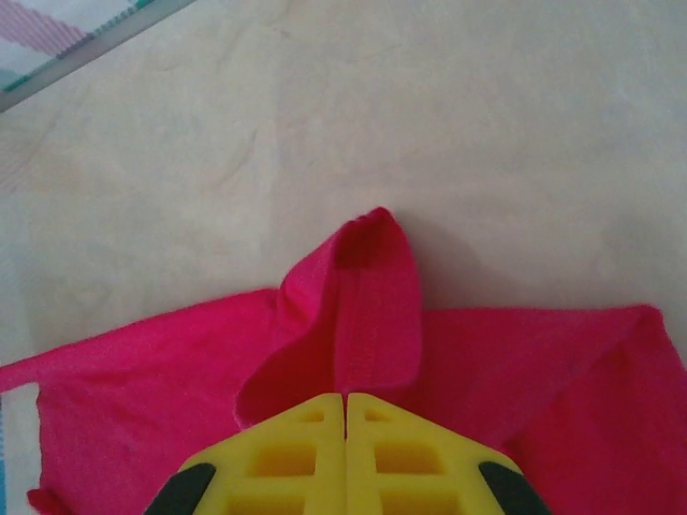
Tell me whether pixel (158, 292) is closer to the camera than pixel (310, 420). no
For pixel (147, 176) and pixel (595, 366), how much farther from the camera is the first, in centimeters? A rough figure will do. approximately 20 centimeters
How far does pixel (310, 420) sit from pixel (158, 292), in centimeters? A rough figure will do. approximately 33 centimeters
Find the distance between pixel (147, 176) and pixel (595, 366). Give it in centimeters. A rough figure will do. approximately 37 centimeters
